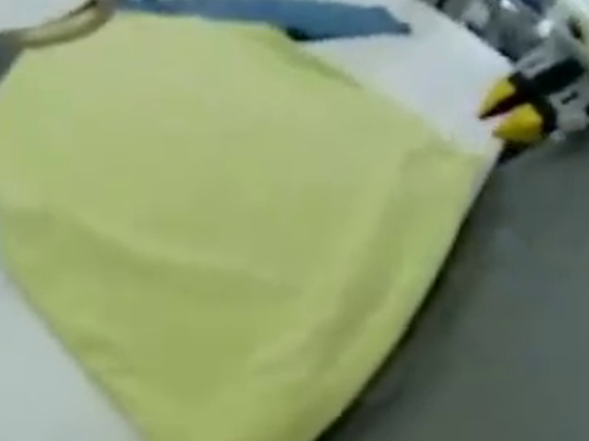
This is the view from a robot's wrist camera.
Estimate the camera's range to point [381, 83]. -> It's about 42.2 centimeters away.
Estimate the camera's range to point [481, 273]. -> It's about 29.3 centimeters away.
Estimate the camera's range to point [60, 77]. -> It's about 27.8 centimeters away.
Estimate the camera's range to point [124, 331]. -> It's about 17.5 centimeters away.
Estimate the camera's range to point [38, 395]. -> It's about 14.3 centimeters away.
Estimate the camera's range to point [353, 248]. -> It's about 25.4 centimeters away.
